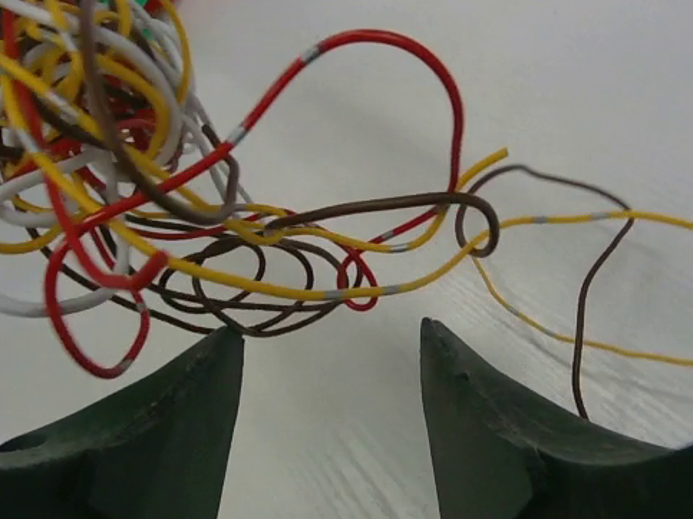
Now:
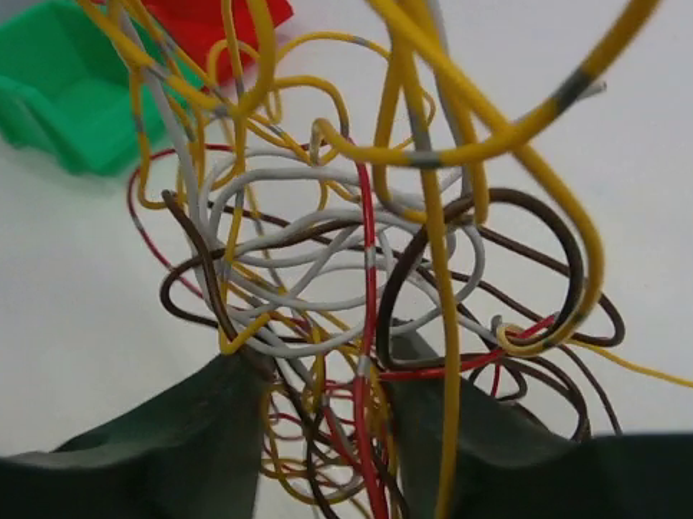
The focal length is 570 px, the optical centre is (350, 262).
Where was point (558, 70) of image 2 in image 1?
out of view
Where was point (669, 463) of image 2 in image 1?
on the gripper
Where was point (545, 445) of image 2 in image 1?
on the gripper
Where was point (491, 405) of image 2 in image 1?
on the gripper
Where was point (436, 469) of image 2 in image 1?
on the gripper
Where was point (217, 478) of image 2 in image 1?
on the gripper
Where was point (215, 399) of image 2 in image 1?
on the gripper
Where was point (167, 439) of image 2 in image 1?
on the gripper
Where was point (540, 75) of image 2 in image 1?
out of view
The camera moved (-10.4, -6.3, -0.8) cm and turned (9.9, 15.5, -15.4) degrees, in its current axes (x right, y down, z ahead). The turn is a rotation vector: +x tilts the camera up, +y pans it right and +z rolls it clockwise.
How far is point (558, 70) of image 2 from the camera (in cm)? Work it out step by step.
Same point in image 1: out of view, so can't triangulate
Depth by eye ~ 43.6 cm
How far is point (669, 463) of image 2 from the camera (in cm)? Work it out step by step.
Same point in image 1: it moves with the camera, so can't triangulate
Depth by eye ~ 3.3 cm
